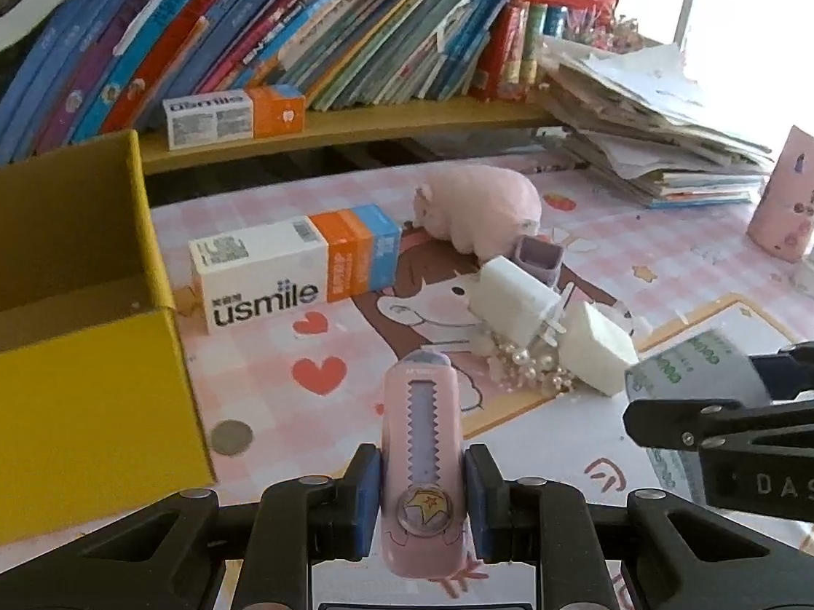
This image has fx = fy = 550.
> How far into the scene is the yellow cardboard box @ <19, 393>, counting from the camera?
Looks like 16.8cm.
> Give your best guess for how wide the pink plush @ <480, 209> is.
My estimate is 7.6cm.
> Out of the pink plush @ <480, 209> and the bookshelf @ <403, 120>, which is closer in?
Closer: the pink plush
